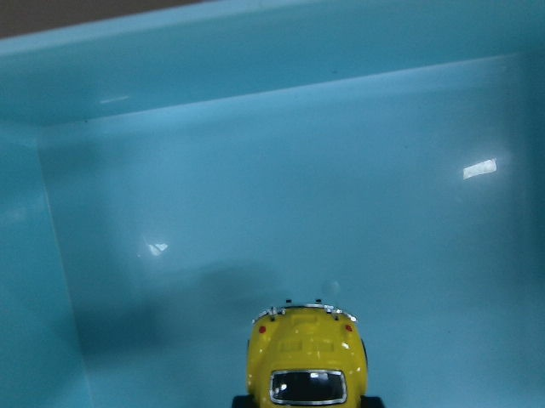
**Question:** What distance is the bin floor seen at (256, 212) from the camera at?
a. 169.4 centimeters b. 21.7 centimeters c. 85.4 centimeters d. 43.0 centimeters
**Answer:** b

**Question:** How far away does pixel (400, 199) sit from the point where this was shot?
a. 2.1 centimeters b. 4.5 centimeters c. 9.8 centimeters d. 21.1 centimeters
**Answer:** d

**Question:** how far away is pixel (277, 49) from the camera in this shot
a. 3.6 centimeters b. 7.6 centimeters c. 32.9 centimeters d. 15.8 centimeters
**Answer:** d

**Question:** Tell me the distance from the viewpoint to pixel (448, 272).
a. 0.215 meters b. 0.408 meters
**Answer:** a

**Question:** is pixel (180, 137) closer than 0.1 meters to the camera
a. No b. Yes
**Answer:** a

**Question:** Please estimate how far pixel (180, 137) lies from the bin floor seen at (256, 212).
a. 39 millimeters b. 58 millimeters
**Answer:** b

